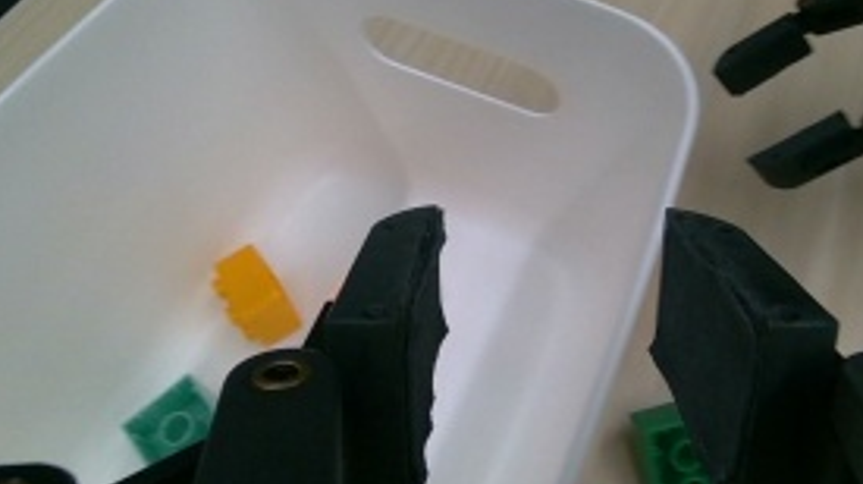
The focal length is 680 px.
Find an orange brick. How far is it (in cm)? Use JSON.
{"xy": [255, 293], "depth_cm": 28.3}
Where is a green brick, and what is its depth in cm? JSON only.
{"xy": [174, 416], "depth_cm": 26.8}
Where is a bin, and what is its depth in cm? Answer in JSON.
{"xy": [676, 108], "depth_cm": 20.6}
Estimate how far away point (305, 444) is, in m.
0.06
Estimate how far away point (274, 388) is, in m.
0.07
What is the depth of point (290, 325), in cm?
30.2
